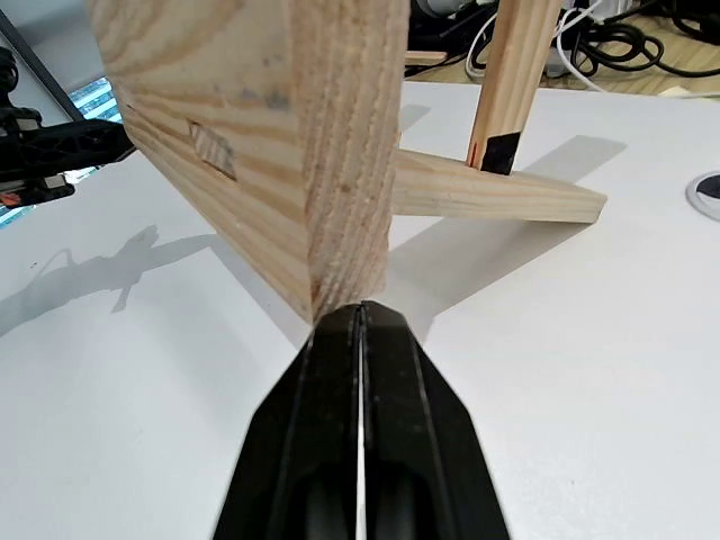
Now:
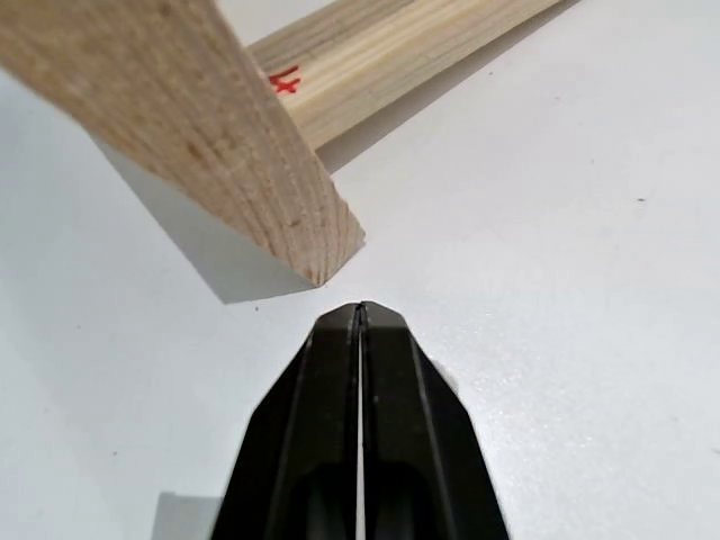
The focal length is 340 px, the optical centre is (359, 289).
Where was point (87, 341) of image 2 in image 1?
out of view
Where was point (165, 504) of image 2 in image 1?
out of view
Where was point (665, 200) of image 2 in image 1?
out of view
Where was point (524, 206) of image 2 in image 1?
out of view
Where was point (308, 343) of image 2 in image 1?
on the gripper
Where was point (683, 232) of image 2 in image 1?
out of view
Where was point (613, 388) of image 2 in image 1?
out of view
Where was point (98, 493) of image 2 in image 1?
out of view
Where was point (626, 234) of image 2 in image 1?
out of view
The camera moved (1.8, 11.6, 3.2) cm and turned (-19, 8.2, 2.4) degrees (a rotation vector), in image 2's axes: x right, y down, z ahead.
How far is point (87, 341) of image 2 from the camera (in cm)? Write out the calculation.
Match in image 1: out of view, so can't triangulate
Depth by eye ≈ 12.4 cm
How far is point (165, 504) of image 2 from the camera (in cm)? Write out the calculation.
Match in image 1: out of view, so can't triangulate
Depth by eye ≈ 9.8 cm
